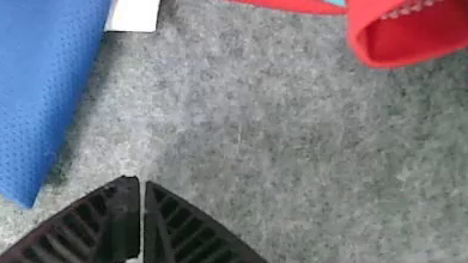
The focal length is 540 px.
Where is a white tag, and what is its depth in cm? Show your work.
Location: (135, 0)
Edge pixels: (111, 5), (157, 11)
Size in the image = √((157 - 111)² + (11 - 5)²) = 46 px
True size ≈ 1.2 cm
Distance from the camera = focal length · true size / size in the image = 540 · 1.2 / 46 = 14.1 cm
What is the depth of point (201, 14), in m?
0.141
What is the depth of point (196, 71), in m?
0.140
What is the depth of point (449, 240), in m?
0.127
